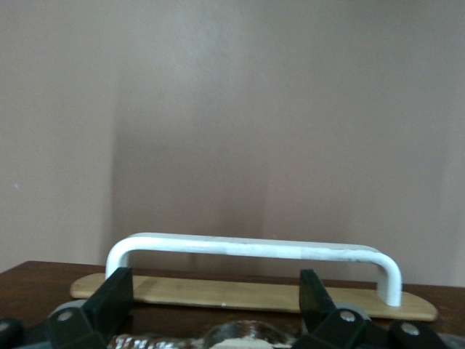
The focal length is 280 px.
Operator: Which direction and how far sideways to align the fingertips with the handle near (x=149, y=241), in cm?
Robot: Left by 3.9 cm.
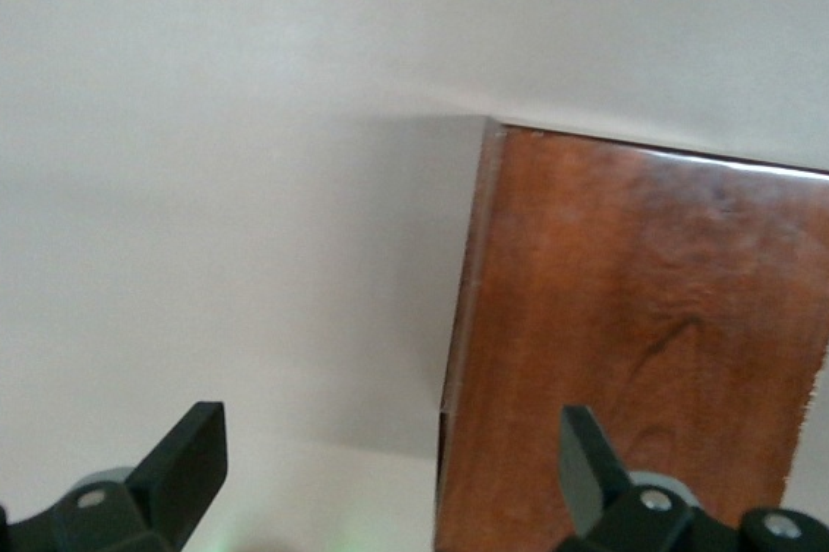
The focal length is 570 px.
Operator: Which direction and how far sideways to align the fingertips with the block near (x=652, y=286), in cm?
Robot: Right by 16.9 cm.
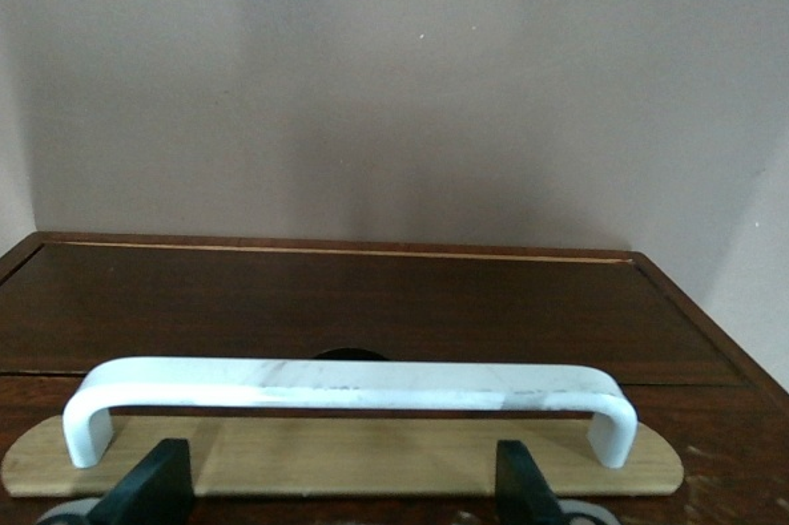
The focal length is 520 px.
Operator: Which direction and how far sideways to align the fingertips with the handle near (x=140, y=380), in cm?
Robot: Left by 5.4 cm.
